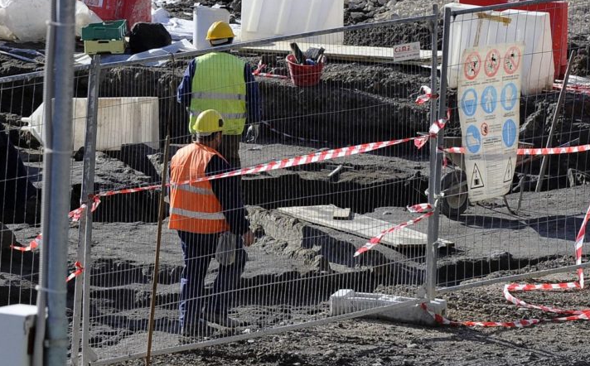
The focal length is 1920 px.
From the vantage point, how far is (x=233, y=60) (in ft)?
56.2

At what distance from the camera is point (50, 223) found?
22.7 feet

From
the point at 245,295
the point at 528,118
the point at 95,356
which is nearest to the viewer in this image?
the point at 95,356

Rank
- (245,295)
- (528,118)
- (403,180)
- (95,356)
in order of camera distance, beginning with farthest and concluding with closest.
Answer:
(528,118)
(403,180)
(245,295)
(95,356)

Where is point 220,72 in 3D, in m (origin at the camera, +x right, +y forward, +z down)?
(-0.67, 17.39, -1.00)

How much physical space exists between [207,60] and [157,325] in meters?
3.31

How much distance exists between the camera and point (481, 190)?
14.9 metres

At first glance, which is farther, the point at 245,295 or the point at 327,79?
the point at 327,79

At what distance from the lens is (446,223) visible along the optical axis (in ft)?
70.4

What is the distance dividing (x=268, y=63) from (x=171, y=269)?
539 inches

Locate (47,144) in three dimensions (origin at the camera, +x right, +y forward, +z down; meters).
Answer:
(-0.89, 6.93, -0.14)

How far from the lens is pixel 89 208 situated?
12472 mm

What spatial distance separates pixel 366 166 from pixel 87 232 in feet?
50.2

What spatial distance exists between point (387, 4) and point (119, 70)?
17345 millimetres

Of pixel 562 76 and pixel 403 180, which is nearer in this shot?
pixel 403 180

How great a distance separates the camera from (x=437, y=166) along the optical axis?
14.4 m

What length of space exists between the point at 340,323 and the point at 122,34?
19.0m

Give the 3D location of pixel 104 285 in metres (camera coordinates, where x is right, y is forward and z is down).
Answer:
(-1.77, 17.85, 0.95)

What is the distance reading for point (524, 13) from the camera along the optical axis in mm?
27259

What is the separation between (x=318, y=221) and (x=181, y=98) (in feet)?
17.3

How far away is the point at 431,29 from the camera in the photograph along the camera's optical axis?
14.2 meters

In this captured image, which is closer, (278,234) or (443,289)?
(443,289)

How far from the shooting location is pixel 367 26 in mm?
14469
